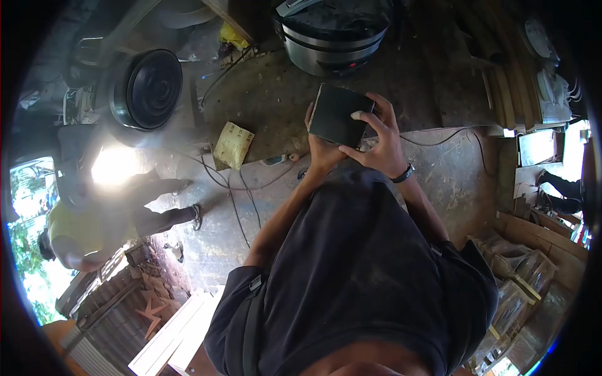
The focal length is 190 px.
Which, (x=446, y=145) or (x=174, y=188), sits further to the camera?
(x=174, y=188)

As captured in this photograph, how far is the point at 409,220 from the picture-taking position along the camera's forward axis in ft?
1.004

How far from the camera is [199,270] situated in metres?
1.685

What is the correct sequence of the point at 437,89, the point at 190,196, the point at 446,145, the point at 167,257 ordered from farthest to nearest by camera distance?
the point at 167,257 > the point at 190,196 > the point at 446,145 > the point at 437,89

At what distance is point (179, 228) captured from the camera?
1.658 metres

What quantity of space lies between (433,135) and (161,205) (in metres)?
2.752

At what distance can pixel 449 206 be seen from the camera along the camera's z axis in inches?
54.41

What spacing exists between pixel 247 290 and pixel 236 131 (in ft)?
1.282

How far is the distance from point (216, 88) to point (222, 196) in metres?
1.222

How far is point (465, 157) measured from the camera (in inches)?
50.09

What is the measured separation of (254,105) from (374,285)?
1.585 ft

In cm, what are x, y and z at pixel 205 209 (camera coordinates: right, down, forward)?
(-86.8, 21.4, 157.2)

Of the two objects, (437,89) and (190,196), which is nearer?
(437,89)

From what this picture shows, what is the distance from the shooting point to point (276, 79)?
1.495 feet

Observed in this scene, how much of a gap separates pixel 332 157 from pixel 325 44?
0.777 ft

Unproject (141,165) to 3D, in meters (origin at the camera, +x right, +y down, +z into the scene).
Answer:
(-2.100, -0.259, 1.862)

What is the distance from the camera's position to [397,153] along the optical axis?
32.3 cm

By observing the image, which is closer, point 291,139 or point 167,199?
point 291,139

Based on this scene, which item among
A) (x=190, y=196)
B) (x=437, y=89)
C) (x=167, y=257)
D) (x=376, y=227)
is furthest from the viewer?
(x=167, y=257)

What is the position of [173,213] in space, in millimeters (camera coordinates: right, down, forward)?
(-980, 212, 1225)

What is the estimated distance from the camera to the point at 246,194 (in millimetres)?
1510

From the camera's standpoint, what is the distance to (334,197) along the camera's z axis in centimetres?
39.4

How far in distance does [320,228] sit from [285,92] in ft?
1.170
